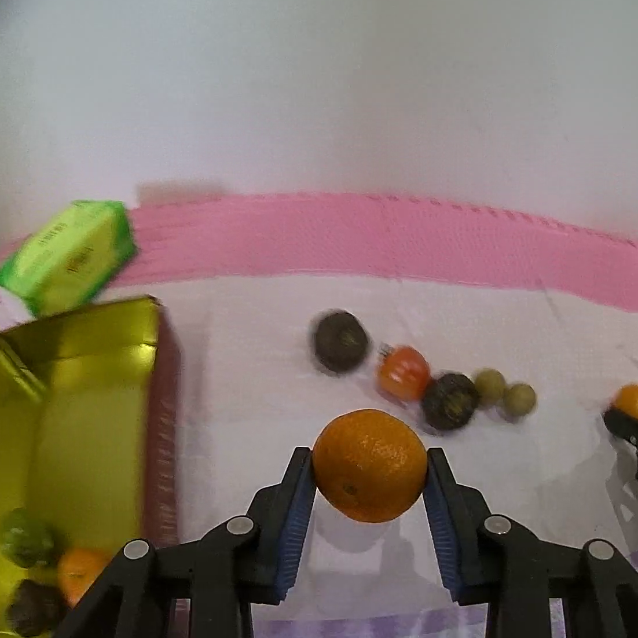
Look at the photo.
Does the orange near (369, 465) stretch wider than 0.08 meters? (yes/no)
No
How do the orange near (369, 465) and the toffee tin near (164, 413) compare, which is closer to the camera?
Looks like the orange.
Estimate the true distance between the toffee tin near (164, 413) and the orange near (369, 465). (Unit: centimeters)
Close to 13.5 centimeters.
